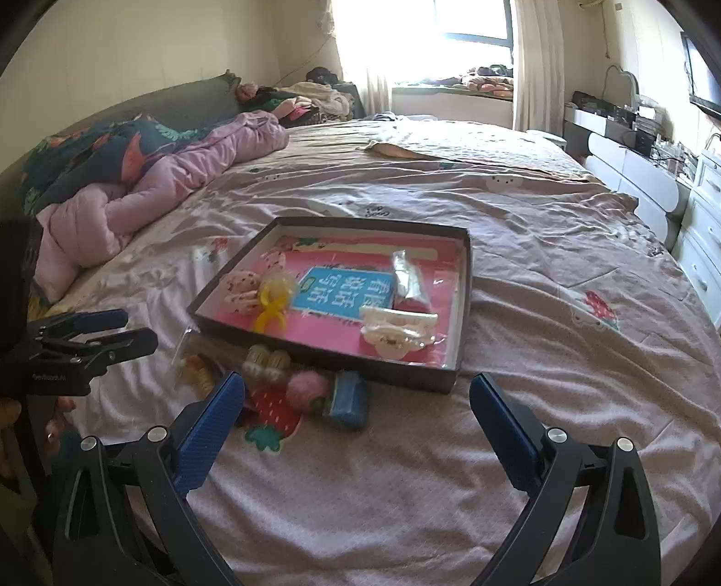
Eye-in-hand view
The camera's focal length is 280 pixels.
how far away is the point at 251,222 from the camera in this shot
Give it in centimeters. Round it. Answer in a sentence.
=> The point at 251,222 lies at roughly 50 cm from the camera.
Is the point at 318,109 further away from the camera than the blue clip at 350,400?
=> Yep.
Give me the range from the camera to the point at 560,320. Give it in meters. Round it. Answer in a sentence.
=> The point at 560,320 lies at roughly 0.25 m from the camera.
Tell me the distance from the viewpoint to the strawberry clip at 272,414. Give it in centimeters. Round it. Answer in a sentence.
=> In this image, the depth of the strawberry clip at 272,414 is roughly 22 cm.
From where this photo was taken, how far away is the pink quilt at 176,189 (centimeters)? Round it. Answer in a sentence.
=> From where the picture was taken, the pink quilt at 176,189 is about 73 cm away.
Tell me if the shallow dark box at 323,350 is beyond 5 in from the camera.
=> Yep.
